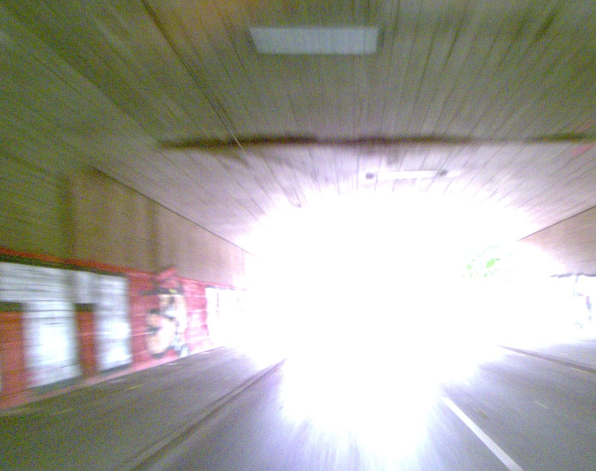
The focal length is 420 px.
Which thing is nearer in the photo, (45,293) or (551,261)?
(45,293)

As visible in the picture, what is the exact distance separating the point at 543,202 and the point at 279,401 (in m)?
10.6

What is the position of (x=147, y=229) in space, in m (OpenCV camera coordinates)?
(-3.99, -0.02, 12.30)

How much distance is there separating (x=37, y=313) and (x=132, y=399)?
7.21ft

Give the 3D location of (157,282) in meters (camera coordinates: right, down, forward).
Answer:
(-3.86, 1.43, 12.44)

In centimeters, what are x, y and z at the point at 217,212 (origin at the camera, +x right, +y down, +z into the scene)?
(-238, -58, 1382)

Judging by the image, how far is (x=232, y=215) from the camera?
46.8 ft

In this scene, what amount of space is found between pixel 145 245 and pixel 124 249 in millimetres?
1006

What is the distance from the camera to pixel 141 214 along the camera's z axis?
39.5ft

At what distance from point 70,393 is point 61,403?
1.40ft

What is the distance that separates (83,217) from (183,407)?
4828mm

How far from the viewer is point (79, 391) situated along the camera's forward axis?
856cm

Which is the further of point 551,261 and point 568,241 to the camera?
point 551,261

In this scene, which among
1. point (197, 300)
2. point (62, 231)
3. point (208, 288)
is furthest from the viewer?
point (208, 288)

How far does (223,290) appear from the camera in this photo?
1821cm

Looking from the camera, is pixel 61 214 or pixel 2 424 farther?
pixel 61 214

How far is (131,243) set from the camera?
11.3 meters

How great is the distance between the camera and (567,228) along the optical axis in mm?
15598

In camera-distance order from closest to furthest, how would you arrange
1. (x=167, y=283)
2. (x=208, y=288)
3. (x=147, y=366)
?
(x=147, y=366) → (x=167, y=283) → (x=208, y=288)

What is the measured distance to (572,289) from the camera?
1499cm

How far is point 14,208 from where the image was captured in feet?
25.7

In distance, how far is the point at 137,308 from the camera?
1119 cm

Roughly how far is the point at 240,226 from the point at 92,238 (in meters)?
6.60
